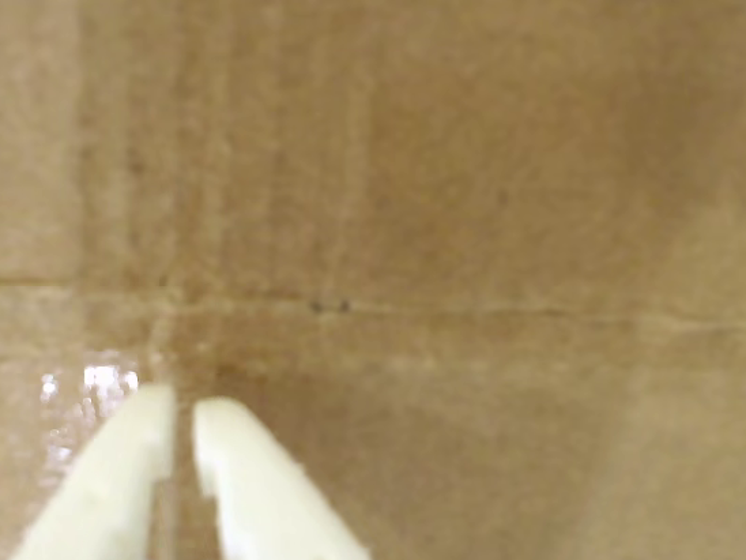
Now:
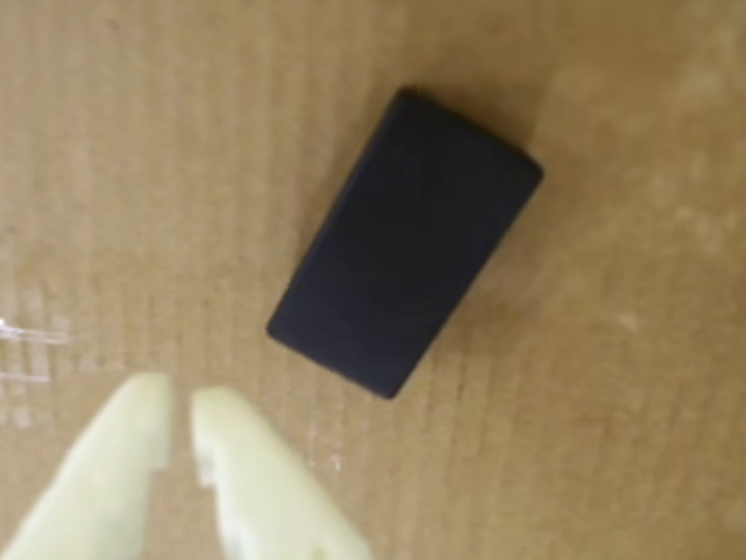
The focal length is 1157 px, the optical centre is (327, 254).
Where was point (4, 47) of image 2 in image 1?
out of view
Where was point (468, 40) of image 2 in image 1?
out of view
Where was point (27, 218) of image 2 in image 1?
out of view
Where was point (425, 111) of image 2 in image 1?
out of view
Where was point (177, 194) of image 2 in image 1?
out of view
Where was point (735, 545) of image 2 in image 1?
out of view
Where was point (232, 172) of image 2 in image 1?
out of view
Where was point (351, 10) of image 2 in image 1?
out of view
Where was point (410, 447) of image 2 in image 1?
out of view
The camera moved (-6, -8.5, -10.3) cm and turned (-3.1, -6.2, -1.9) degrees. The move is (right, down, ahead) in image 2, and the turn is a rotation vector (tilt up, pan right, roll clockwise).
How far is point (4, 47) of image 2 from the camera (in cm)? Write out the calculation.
Same point in image 1: out of view, so can't triangulate
Depth ≈ 17.8 cm
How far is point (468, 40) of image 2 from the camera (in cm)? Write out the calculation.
Same point in image 1: out of view, so can't triangulate
Depth ≈ 17.3 cm
